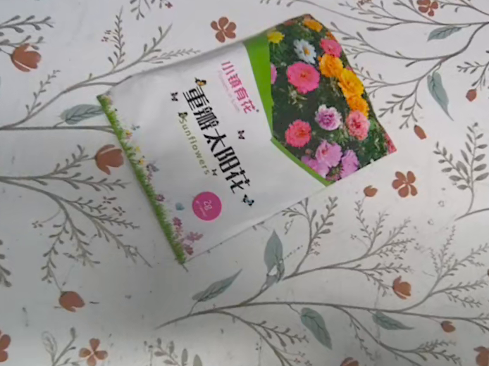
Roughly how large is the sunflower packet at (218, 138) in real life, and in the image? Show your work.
True size ≈ 14.8 cm
Edge pixels: (137, 179), (355, 72)
Size in pixels = √((355 - 137)² + (179 - 72)²) = 243 px
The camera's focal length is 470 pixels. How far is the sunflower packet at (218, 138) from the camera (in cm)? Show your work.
Depth = focal length × true size / size in pixels = 470 × 14.8 / 243 = 28.6 cm
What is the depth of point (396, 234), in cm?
27.2
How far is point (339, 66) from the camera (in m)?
0.294
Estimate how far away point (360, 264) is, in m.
0.263
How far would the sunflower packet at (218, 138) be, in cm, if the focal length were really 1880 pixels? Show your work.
Depth = focal length × true size / size in pixels = 1880 × 14.8 / 243 = 114.5 cm
